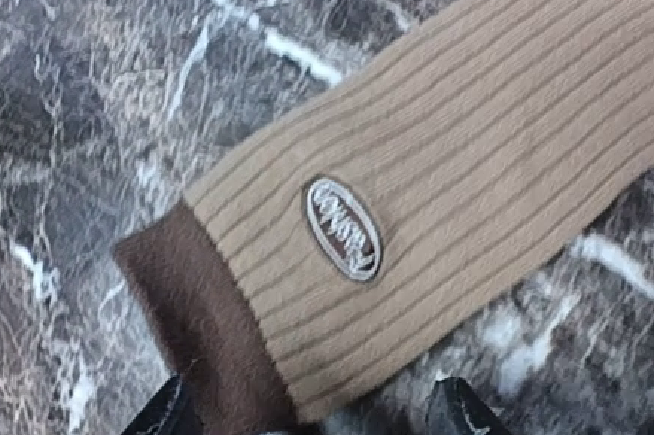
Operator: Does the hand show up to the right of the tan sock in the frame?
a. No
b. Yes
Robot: a
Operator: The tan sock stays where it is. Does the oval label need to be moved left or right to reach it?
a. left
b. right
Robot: b
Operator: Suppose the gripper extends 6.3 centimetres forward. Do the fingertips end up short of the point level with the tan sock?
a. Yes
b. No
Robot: b
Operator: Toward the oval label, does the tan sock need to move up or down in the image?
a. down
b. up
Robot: a
